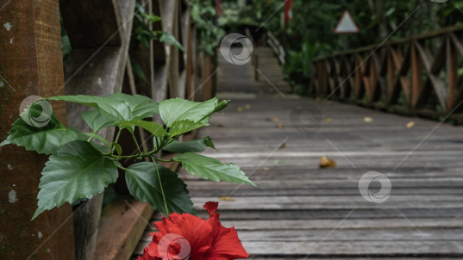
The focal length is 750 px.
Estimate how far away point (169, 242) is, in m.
0.635
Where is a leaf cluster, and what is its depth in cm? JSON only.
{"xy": [108, 157], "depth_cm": 73.0}
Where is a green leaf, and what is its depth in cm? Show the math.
Location: (115, 106)
Endpoints: (46, 98), (157, 110)
Size in the image = √((157 - 46)² + (110 - 98)²) = 112 px
Actual size ≈ 10.9 cm
Depth = focal length · actual size / size in the image = 750 · 10.9 / 112 = 73.0 cm
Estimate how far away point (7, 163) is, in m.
0.779
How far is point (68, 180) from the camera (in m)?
0.692
